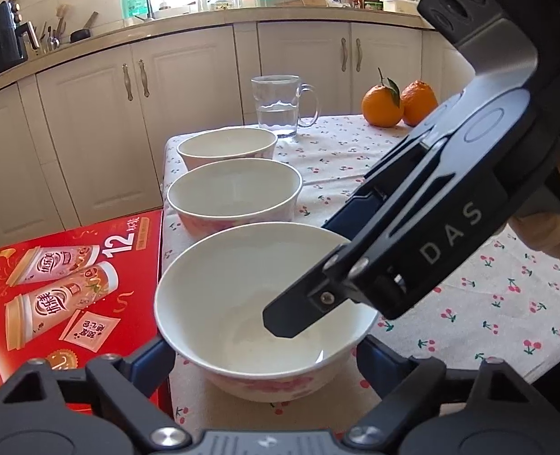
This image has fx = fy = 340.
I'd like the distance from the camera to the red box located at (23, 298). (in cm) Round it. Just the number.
27
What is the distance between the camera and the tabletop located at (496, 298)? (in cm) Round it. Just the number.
21
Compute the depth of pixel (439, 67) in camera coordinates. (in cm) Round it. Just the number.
122
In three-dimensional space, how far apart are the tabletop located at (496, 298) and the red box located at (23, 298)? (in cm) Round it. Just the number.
43
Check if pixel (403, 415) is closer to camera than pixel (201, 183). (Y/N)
Y
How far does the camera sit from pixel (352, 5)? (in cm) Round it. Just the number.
148
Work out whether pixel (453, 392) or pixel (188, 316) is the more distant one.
pixel (188, 316)
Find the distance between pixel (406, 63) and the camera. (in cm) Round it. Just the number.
130
